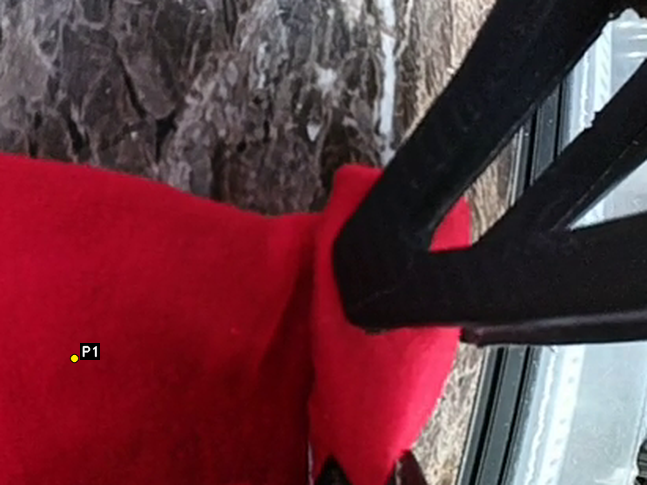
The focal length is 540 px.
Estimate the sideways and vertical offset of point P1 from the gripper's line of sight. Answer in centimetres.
Translate 3.8 centimetres to the left and 4.0 centimetres up.
